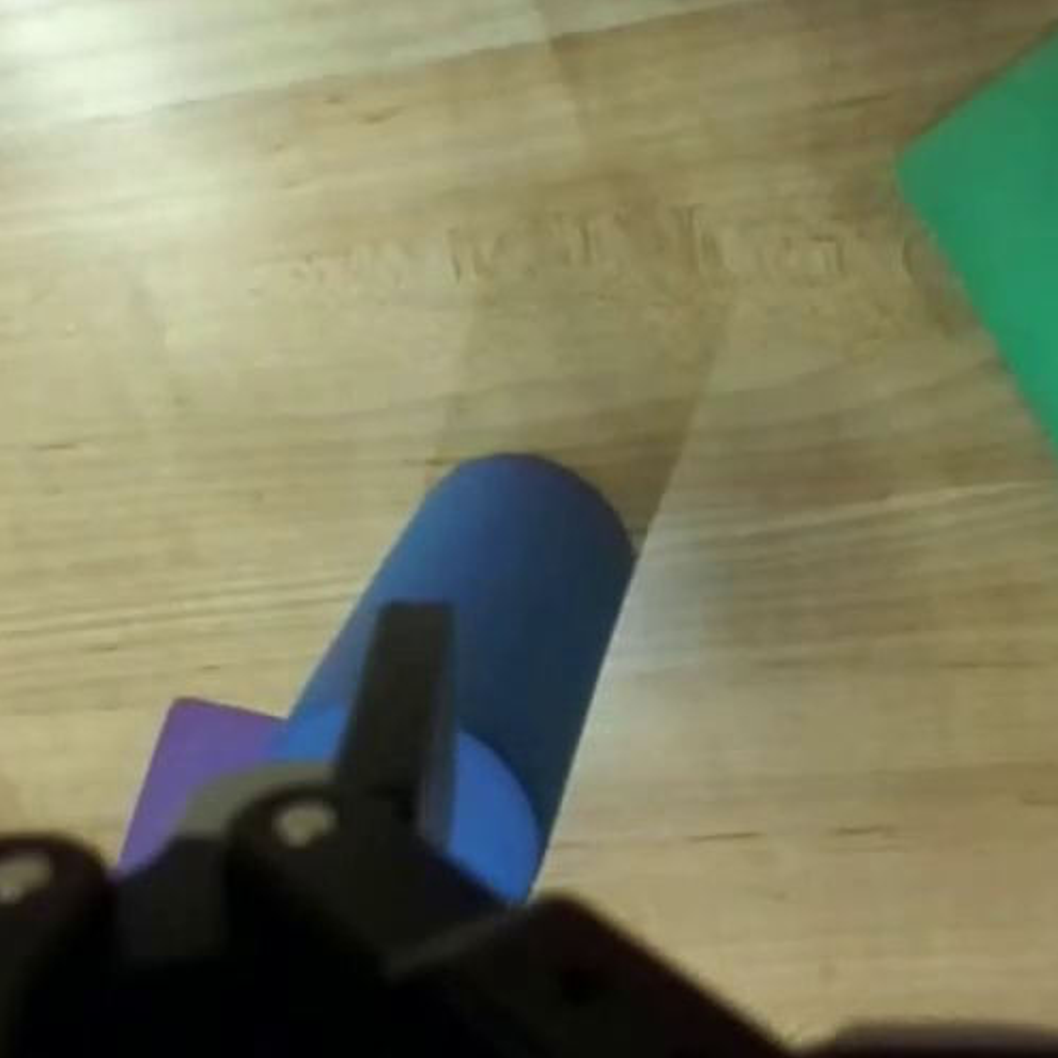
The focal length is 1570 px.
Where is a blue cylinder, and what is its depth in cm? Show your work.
Position in the image: (516, 550)
Edges: (379, 571), (598, 679)
Apparent size = sqrt((598 - 379)**2 + (679 - 571)**2) = 244 px
Real size ~ 3.5 cm
Depth = focal length * real size / apparent size = 1570 * 3.5 / 244 = 22.5 cm
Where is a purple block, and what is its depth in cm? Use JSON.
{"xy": [212, 736], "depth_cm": 29.1}
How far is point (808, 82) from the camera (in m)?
0.226
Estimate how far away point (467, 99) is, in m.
0.236
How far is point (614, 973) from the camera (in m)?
0.090
